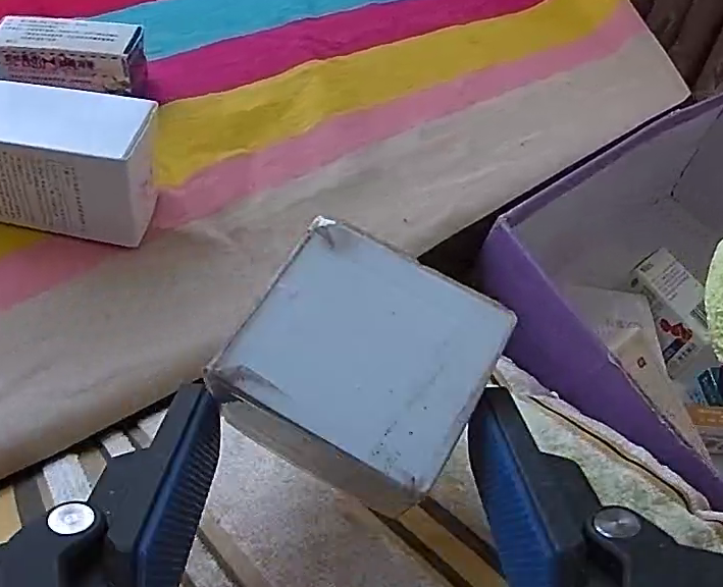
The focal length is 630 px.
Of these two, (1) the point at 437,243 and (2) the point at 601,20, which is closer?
(1) the point at 437,243

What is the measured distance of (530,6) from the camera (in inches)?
16.25

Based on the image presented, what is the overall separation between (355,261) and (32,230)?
15.5 centimetres

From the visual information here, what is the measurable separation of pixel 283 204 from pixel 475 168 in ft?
0.31

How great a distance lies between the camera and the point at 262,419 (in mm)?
109

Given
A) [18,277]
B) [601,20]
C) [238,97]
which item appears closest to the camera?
[18,277]

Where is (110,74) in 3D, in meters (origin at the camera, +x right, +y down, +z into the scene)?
(-0.108, -0.093, 0.244)

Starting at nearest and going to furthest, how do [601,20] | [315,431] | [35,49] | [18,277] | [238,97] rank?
[315,431] → [18,277] → [35,49] → [238,97] → [601,20]

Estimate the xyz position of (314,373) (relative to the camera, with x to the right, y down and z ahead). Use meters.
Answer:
(-0.008, 0.014, 0.108)

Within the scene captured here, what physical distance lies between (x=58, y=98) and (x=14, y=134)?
2.3cm

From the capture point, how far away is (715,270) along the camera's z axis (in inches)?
6.83

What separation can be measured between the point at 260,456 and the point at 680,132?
1.178ft

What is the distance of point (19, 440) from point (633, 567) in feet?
0.55

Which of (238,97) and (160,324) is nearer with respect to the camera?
(160,324)

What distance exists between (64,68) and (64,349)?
0.13 meters

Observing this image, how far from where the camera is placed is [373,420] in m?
0.10

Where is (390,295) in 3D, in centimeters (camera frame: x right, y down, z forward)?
(0.5, 0.0, 11.6)

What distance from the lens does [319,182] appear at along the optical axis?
0.841 ft

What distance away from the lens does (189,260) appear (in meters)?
0.22

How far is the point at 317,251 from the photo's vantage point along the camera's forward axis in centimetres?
11.9

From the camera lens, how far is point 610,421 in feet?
0.73

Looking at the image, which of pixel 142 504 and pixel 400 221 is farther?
pixel 400 221

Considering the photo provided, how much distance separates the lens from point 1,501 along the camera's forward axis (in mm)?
150
